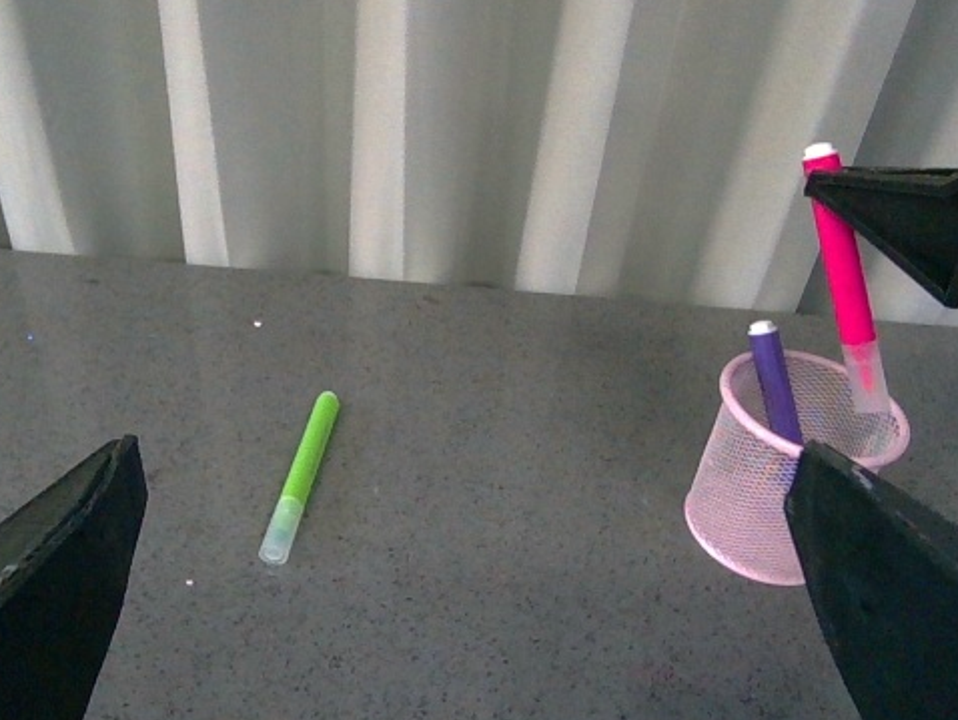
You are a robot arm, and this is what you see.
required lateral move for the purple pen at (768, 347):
Right.
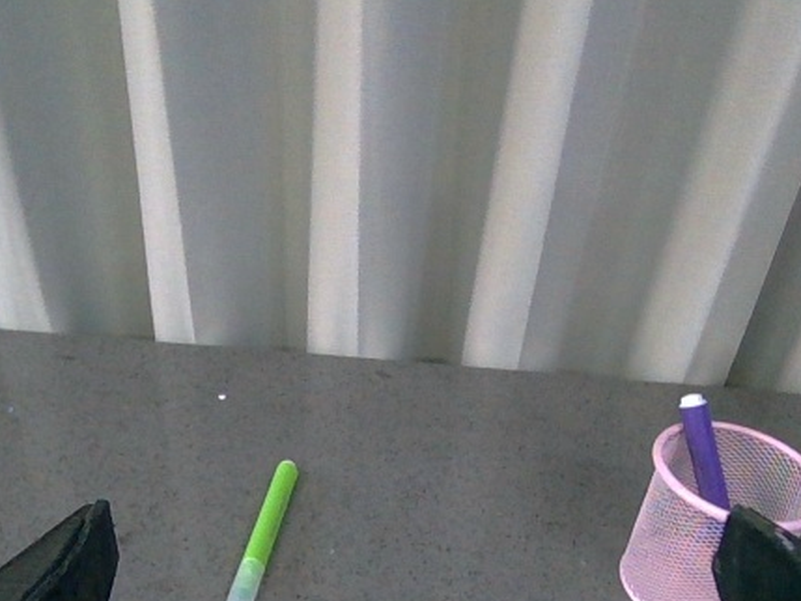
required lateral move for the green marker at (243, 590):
Left.
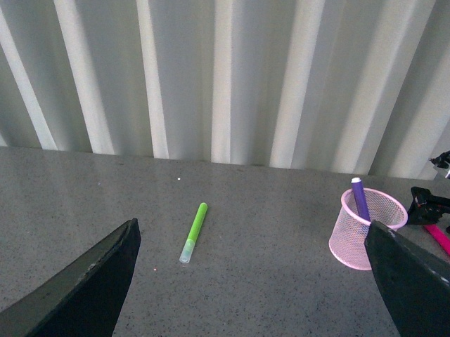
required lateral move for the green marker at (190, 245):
Left.
